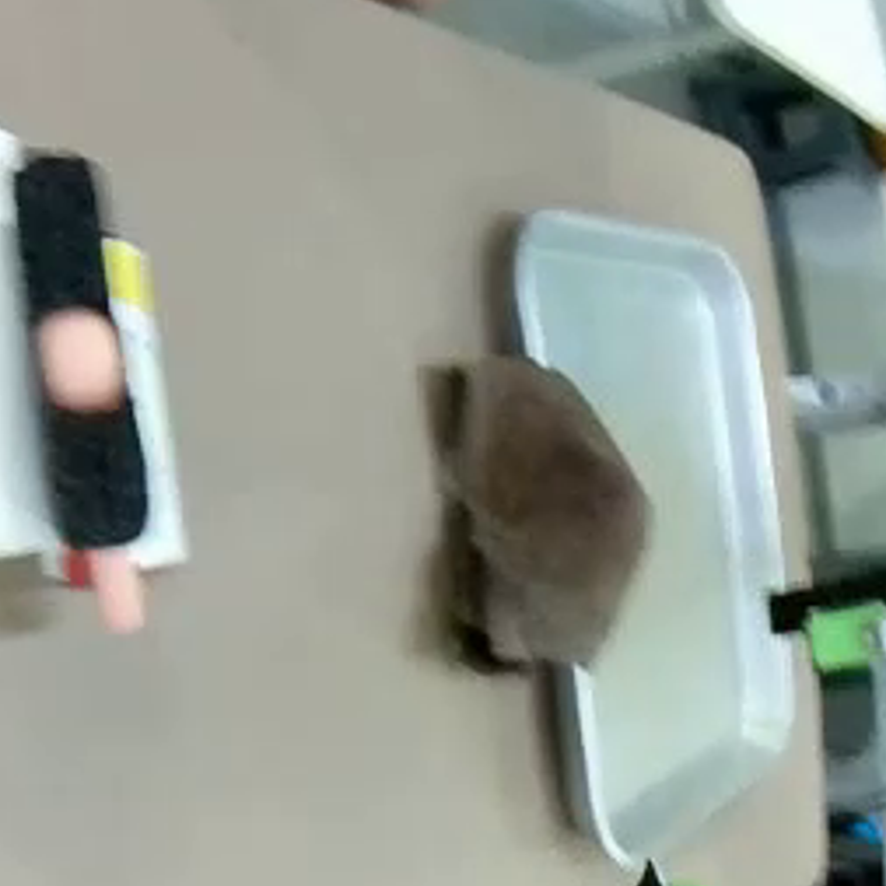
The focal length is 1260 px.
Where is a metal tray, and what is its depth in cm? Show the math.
Position in the image: (677, 723)
Edge pixels: (628, 224), (689, 830)
Span in the image = sqrt((689 - 628)**2 + (830 - 224)**2) = 609 px
Real span ~ 36.9 cm
Distance from the camera = focal length * real span / span in the image = 1260 * 36.9 / 609 = 76.3 cm
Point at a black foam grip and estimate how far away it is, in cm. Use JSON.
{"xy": [92, 446], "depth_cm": 24.9}
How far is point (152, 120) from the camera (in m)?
0.466
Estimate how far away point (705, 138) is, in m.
0.885
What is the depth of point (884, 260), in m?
3.441
